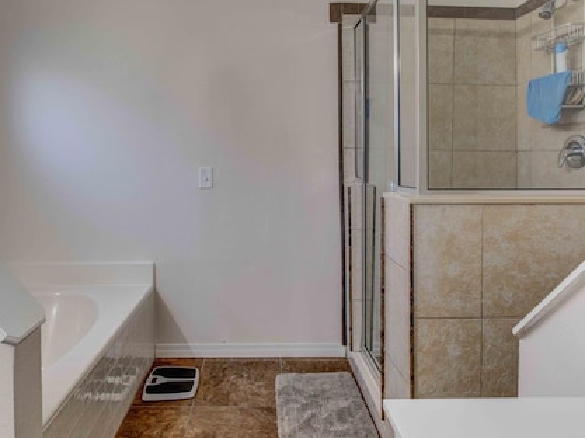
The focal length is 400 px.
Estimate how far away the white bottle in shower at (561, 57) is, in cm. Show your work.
Opposite edges: (561, 41), (561, 72)
Real span ≈ 13.8 cm
Apparent span = 72 − 41 = 31 px
Distance = focal length × real span ÷ apparent span = 400 × 13.8 ÷ 31 = 178.1 cm
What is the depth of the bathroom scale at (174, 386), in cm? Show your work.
Opposite edges: (144, 383), (199, 383)
Real span ≈ 28.4 cm
Apparent span = 199 − 144 = 55 px
Distance = focal length × real span ÷ apparent span = 400 × 28.4 ÷ 55 = 206.5 cm
